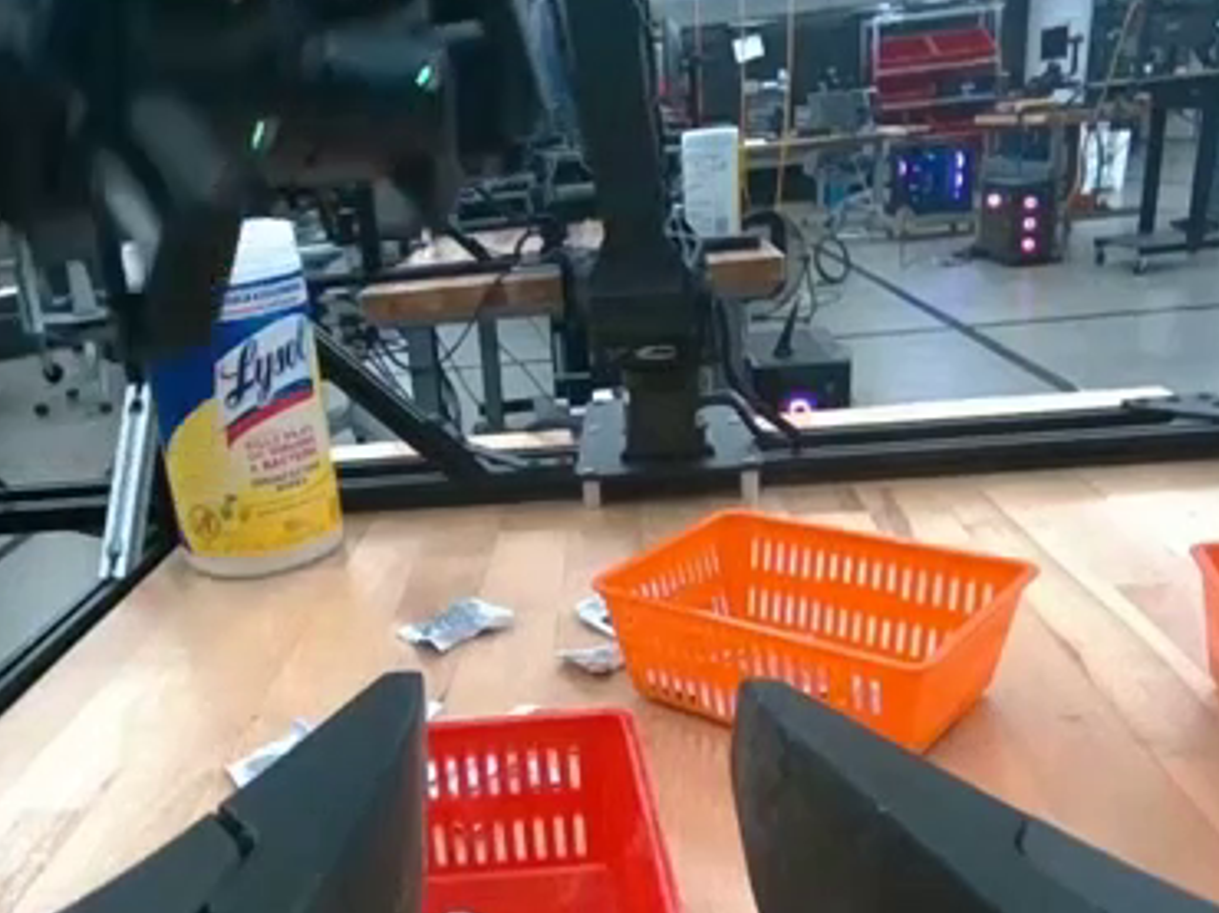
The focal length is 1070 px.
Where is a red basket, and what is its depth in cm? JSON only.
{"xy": [864, 618], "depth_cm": 54.4}
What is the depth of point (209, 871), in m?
0.068
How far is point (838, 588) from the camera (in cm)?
55.2
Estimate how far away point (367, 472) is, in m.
0.884
